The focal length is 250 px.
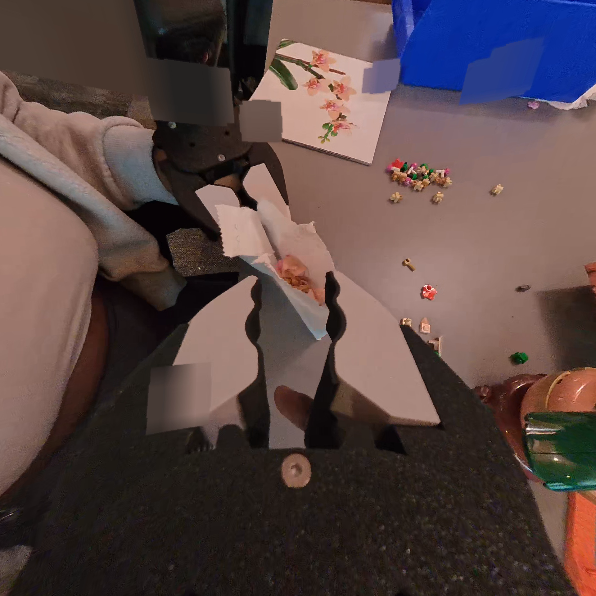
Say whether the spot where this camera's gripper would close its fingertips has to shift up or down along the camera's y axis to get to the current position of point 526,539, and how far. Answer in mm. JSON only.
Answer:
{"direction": "down", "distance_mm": 53}

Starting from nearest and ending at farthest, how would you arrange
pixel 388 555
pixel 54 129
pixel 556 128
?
pixel 388 555
pixel 54 129
pixel 556 128

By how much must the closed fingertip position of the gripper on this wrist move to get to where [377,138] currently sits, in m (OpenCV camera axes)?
(0.104, -0.196, 0.181)

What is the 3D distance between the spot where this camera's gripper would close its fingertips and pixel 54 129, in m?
0.308

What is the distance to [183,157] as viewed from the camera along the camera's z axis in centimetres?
19.2

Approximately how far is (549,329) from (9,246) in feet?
1.480

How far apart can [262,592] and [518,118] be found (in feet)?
1.810

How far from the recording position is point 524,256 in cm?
27.9

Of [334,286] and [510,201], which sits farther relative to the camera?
[510,201]

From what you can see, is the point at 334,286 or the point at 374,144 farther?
the point at 374,144

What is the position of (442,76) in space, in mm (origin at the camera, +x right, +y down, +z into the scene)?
(204, -313, 353)

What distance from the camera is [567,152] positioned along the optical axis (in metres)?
0.344

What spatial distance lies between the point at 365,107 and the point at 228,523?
439 mm

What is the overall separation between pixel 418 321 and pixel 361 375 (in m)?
0.196

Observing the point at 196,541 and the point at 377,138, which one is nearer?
the point at 196,541

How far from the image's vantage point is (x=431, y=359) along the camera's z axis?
79mm

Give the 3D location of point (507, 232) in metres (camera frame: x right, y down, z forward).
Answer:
(0.242, -0.076, 0.289)

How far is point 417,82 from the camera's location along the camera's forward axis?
36.3 cm

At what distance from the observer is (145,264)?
0.305 meters

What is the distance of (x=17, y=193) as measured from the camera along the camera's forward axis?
0.177 m

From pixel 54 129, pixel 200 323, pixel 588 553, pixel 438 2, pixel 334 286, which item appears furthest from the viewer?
pixel 438 2

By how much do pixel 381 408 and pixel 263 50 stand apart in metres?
0.963

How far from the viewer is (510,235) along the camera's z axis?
11.34 inches

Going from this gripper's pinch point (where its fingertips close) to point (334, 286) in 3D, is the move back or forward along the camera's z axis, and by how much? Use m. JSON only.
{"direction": "back", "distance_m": 0.022}

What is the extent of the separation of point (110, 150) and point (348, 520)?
1.092 feet

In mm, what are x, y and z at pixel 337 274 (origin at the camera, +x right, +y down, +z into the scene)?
(20, -12, 123)

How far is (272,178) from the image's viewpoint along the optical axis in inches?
8.35
